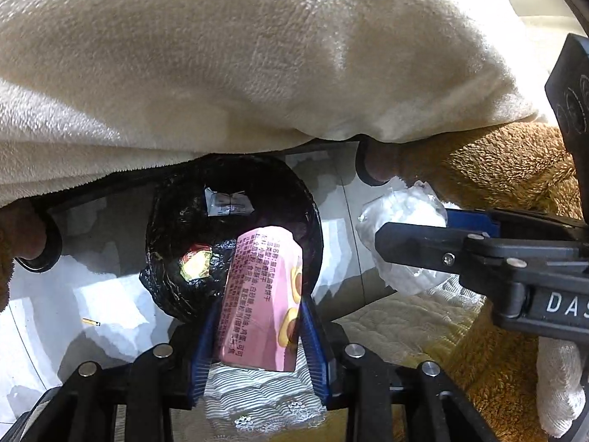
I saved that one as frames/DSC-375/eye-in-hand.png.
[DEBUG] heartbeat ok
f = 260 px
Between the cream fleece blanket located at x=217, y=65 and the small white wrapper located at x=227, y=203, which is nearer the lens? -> cream fleece blanket
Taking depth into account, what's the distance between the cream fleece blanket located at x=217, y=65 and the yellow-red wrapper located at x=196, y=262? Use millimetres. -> 374
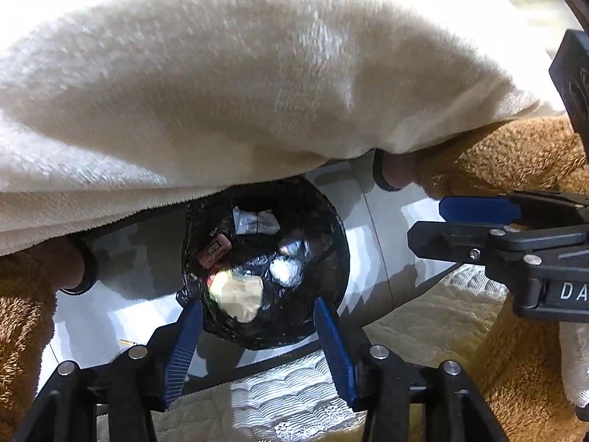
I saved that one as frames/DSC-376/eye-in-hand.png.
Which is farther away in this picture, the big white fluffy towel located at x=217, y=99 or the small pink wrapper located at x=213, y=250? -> small pink wrapper
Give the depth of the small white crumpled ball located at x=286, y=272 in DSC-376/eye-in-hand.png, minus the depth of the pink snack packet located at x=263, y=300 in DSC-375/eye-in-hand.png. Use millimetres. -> 366
